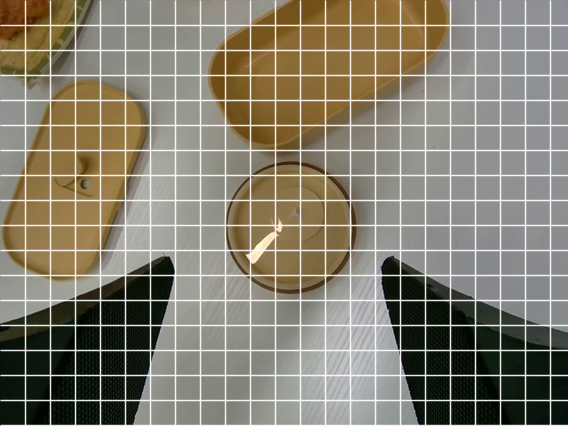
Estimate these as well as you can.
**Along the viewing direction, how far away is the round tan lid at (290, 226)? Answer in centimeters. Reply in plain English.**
Looks like 29 centimeters.

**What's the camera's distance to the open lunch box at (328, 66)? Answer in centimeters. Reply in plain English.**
About 31 centimeters from the camera.

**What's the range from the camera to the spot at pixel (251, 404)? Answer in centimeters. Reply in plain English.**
30 centimeters or so.

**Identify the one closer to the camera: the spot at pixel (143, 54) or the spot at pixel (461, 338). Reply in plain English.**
The spot at pixel (461, 338) is nearer.

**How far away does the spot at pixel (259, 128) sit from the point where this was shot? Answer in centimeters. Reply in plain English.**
I'd estimate 31 centimeters.

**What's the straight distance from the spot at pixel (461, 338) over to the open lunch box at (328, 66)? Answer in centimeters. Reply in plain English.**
They're about 28 centimeters apart.

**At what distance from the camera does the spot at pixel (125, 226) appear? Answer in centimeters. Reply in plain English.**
I'd estimate 32 centimeters.

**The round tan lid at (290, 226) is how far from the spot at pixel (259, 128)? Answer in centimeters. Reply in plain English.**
~9 centimeters

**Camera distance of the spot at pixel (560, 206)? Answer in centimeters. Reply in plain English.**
Looks like 28 centimeters.

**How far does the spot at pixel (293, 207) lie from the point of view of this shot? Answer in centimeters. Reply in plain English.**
Roughly 29 centimeters from the viewpoint.

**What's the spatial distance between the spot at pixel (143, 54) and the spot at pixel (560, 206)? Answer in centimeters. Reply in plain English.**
They're about 39 centimeters apart.

